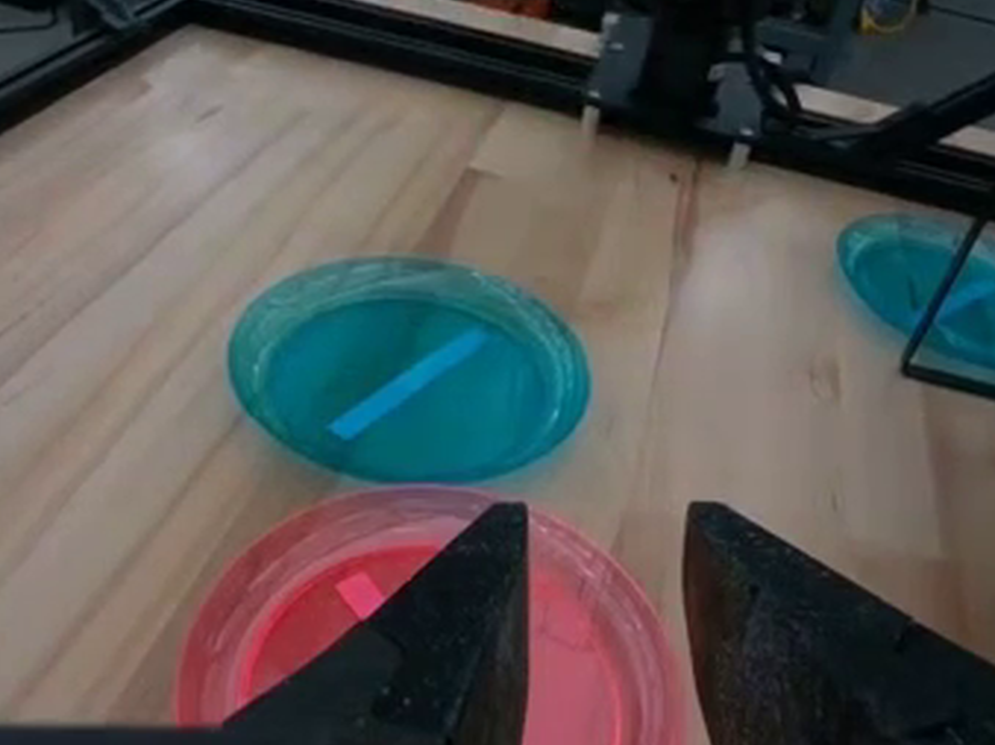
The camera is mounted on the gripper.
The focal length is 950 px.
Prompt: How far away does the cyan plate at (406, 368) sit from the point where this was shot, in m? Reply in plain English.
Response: Measured from the camera, the cyan plate at (406, 368) is 0.423 metres away.

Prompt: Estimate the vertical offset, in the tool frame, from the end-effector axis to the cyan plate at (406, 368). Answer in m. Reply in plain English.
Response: The gripper's vertical error to the cyan plate at (406, 368), expressed in its own frame, is 0.080 metres down.

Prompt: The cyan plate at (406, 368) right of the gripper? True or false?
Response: false

